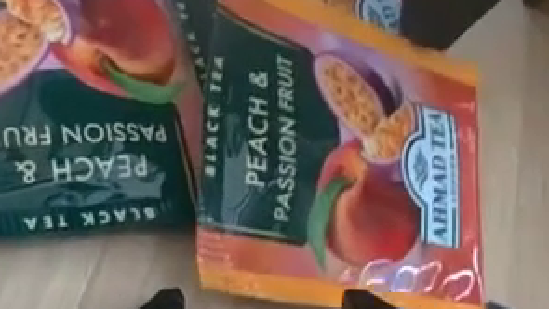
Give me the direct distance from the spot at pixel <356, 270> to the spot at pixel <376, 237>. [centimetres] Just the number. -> 0.9
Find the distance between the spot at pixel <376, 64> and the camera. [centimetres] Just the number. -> 14.7
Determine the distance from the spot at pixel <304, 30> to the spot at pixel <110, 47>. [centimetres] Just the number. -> 4.3
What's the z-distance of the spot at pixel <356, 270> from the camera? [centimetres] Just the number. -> 12.5
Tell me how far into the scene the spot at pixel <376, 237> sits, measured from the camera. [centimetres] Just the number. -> 13.0
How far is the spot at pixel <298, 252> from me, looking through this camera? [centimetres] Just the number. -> 11.9
